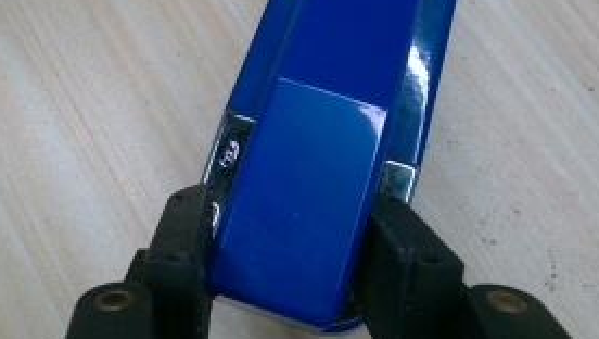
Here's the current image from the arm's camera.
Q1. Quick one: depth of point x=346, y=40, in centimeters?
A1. 9.3cm

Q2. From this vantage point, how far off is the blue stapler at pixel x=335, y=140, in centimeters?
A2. 8.8cm

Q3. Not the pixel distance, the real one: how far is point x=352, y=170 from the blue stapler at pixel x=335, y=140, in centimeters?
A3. 0.6cm

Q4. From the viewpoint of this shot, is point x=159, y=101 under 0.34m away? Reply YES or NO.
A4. YES

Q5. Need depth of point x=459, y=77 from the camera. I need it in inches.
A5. 5.9in

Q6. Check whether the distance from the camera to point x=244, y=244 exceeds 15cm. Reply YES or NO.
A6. NO

